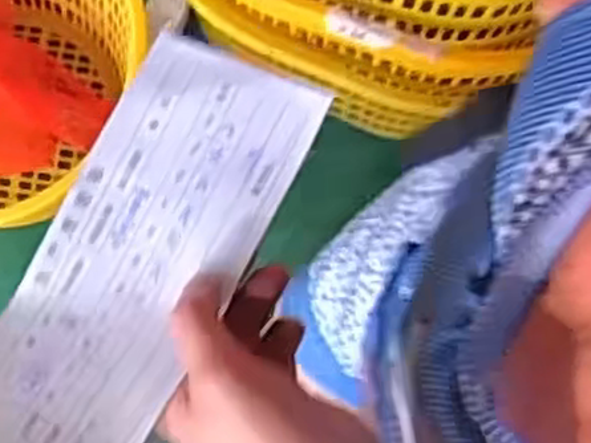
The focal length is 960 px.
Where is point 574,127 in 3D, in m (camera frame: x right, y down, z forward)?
(0.085, -0.029, 0.313)

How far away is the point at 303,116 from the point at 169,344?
0.116 metres

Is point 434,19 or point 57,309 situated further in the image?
point 434,19

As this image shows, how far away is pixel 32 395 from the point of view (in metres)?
0.409

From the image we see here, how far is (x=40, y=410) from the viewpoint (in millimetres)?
405

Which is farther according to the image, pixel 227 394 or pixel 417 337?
pixel 417 337

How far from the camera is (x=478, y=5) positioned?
108.4 cm

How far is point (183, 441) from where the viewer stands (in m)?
0.386

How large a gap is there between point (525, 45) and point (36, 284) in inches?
32.37

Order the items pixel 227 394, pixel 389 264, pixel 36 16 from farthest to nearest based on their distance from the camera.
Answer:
pixel 36 16
pixel 389 264
pixel 227 394

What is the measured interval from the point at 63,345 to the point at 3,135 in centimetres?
96.6

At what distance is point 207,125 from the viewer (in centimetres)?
43.9

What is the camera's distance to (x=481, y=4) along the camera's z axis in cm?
108.1

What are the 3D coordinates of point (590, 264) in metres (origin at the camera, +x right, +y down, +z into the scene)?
(0.082, 0.012, 0.283)

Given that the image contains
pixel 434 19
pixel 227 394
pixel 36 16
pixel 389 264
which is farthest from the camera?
pixel 36 16

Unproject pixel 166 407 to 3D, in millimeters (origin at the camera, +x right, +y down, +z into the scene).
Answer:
(-53, 77, 395)

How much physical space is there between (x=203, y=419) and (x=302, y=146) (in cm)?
12.9

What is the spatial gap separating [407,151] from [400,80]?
0.358 m

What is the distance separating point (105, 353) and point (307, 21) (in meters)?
0.787

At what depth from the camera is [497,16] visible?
3.647 ft

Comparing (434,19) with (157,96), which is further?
(434,19)

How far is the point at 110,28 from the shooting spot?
1.356 m

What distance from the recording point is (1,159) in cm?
133.2
